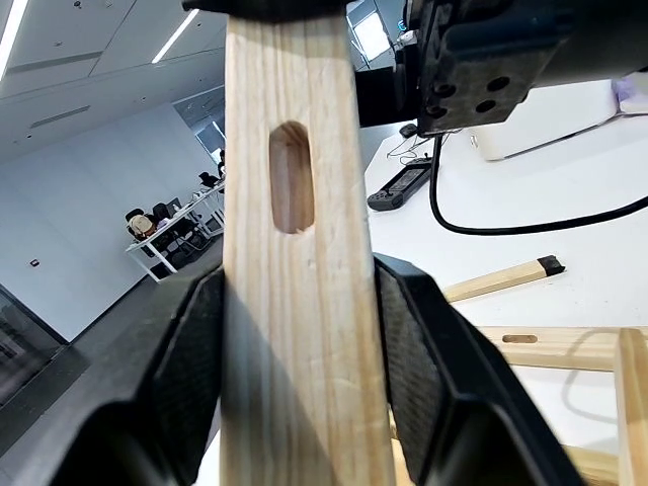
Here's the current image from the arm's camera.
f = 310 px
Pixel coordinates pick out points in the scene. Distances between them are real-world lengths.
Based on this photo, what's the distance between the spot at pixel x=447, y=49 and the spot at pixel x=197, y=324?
0.10 m
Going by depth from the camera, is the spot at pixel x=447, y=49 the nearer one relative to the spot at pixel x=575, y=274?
yes
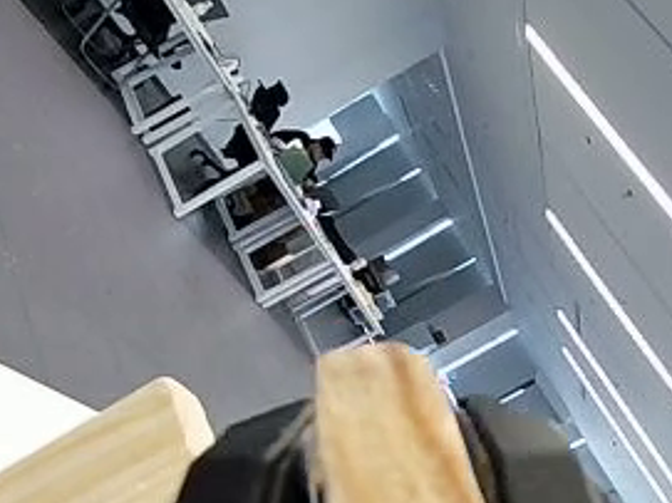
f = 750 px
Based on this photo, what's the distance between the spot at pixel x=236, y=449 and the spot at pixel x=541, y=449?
0.03 m
